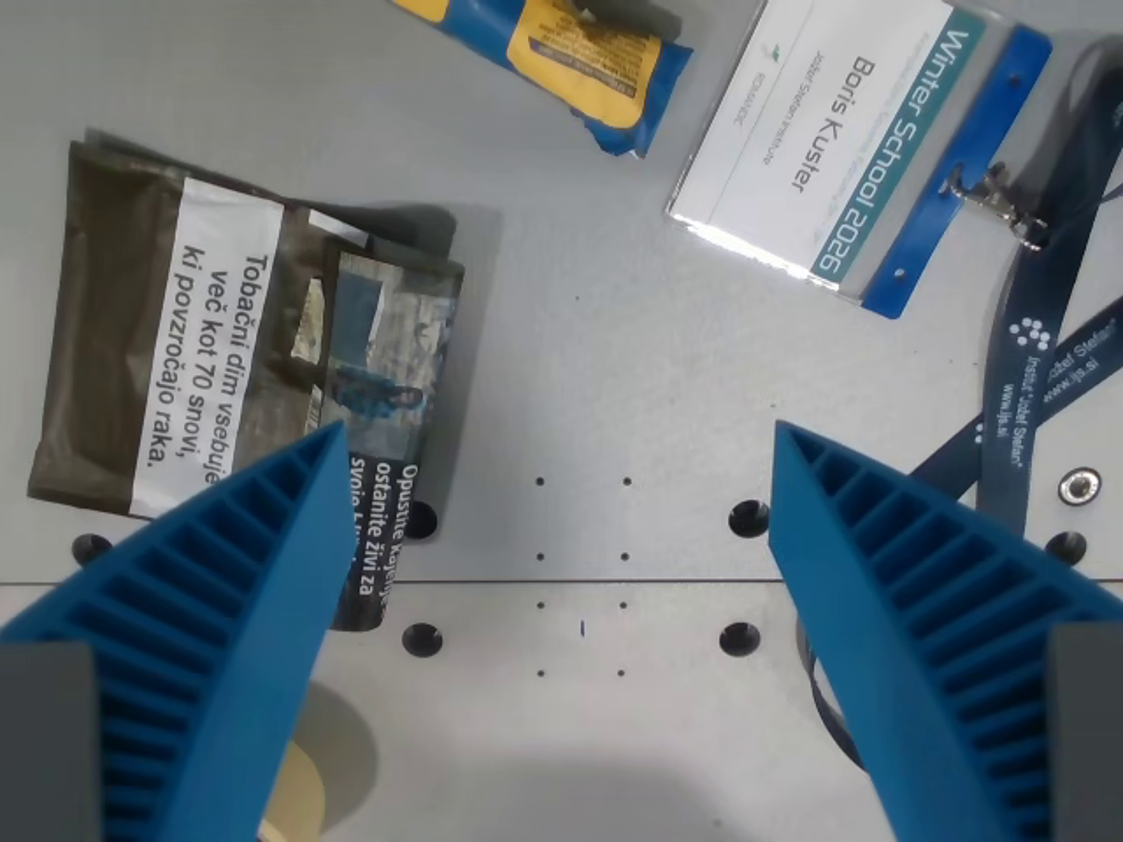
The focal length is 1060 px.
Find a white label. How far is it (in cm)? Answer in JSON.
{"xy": [228, 228], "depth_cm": 39.3}
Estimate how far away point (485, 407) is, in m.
0.425
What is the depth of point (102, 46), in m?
0.368
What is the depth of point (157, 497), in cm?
43.4
